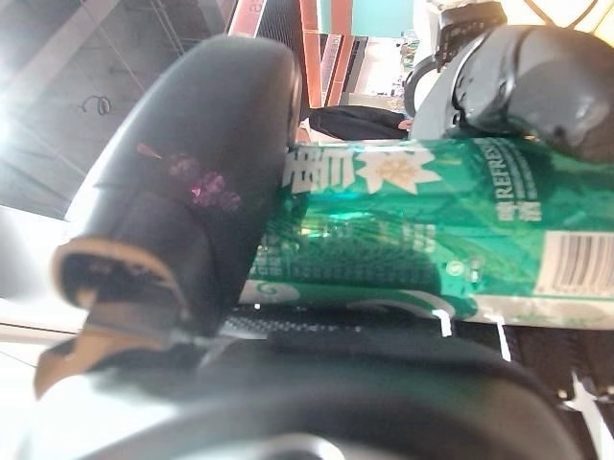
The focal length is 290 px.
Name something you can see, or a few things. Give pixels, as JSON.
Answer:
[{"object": "can", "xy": [432, 231]}]

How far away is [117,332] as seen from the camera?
1.88 inches

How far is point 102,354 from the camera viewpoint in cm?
4.8

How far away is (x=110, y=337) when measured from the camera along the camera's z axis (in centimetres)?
4.8
